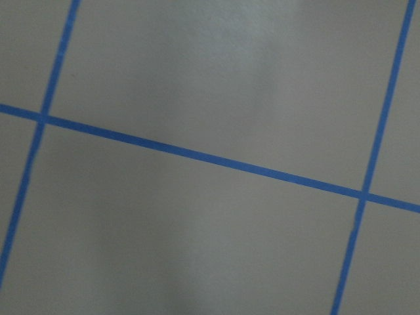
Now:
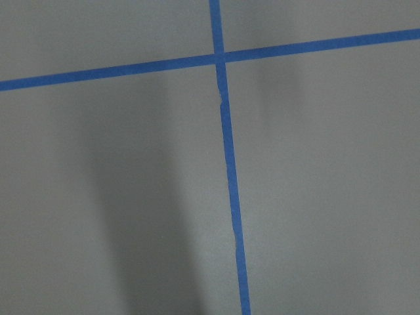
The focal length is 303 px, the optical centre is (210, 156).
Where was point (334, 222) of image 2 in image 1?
out of view
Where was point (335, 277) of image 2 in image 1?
out of view
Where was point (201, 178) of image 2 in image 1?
[318, 284]
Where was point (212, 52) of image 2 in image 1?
[360, 190]
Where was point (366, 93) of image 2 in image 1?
out of view
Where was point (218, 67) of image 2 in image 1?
[360, 202]
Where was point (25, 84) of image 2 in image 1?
[210, 160]
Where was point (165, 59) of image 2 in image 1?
[325, 182]
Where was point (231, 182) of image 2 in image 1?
[339, 295]
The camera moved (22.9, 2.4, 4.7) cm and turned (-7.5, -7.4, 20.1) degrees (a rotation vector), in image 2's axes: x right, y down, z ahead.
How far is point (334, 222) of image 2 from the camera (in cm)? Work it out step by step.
In image 1: out of view, so can't triangulate
Depth by eye ~ 32.6 cm
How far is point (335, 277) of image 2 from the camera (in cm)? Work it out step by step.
In image 1: out of view, so can't triangulate
Depth by eye ~ 33.3 cm
